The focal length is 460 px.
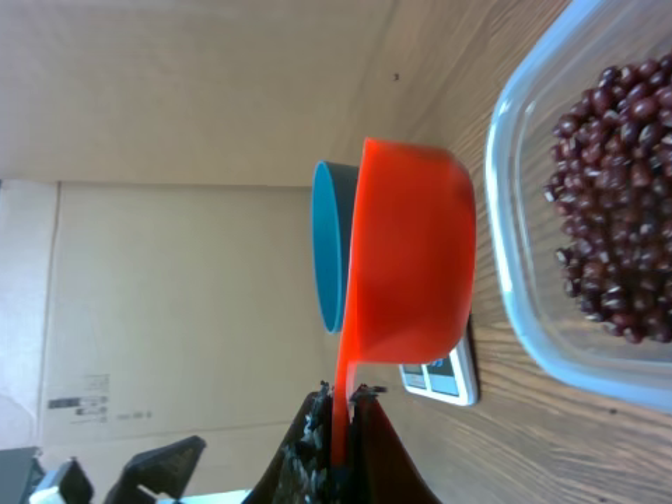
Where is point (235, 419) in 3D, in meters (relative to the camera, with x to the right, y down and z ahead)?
(-0.251, 0.422, 1.156)

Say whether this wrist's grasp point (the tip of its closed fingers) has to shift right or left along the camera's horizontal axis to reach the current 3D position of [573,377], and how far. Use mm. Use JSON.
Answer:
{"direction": "right", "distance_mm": 72}

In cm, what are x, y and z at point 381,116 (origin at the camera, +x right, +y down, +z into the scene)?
(6.1, -17.9, 59.9)

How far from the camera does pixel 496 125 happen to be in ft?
0.578

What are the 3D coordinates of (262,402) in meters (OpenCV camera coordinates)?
(-0.187, 0.385, 1.173)

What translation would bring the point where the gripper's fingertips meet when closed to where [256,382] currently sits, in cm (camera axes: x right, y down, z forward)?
(-20.5, 30.1, 108.0)

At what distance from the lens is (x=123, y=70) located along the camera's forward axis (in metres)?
0.638

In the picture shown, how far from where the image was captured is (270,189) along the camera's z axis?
121.7 centimetres

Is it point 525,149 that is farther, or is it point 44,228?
point 44,228

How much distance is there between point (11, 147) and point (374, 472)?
104.7 cm

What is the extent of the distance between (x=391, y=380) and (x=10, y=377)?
93.1 centimetres

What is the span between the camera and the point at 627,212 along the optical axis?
0.151 m

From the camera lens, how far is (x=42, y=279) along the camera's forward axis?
107.8 cm

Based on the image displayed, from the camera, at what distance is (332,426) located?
0.252ft

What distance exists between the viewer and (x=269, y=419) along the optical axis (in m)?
1.171

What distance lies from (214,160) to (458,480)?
0.811m

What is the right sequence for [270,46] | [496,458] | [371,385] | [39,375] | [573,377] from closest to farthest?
[573,377], [496,458], [270,46], [371,385], [39,375]

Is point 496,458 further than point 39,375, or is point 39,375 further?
point 39,375

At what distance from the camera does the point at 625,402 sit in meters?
0.213

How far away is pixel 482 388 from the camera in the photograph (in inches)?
13.99

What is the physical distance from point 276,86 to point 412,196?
65.7 cm

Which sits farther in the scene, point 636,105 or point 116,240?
point 116,240

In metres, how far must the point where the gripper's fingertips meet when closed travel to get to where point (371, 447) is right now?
0.027

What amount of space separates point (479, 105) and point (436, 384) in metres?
0.240

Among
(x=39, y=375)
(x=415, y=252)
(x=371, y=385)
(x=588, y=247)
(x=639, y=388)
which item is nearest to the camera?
(x=415, y=252)

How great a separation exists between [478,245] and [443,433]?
0.197m

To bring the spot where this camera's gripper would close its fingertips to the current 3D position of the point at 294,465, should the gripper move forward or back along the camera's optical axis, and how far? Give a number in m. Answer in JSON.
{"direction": "back", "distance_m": 0.032}
